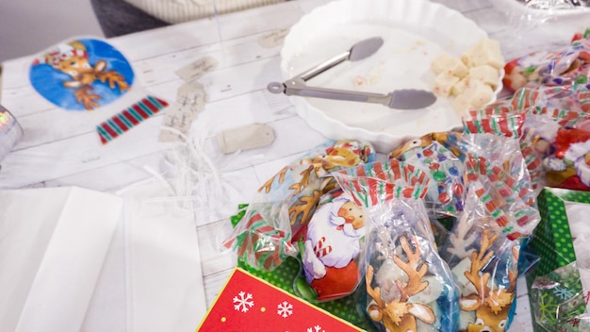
Question: The metal kitchen tongs — real length (inches)? No need to be exact.
Answer: Roughly 9 inches.

Question: What's the as-the-crow-flies distance from the clear plastic bag located at (290, 203) to the tong handle located at (326, 92) (inches)? No need to be exact.
Answer: Roughly 7 inches.

Question: What is the true length of the tong handle located at (326, 92), not its size in pixels (inches)? No need to be exact.
Answer: Roughly 6 inches.

Question: How broad is the metal kitchen tongs (inches)? No need to be exact.
Answer: Roughly 3 inches.

Question: how far away is the clear plastic bag located at (290, 203) from the camera in this shot
Report lengths in inches. No need to be exact.
Answer: Roughly 30 inches.

Question: i need the depth for the metal kitchen tongs
Report lengths in inches. No need to be exact.
Answer: Roughly 34 inches.

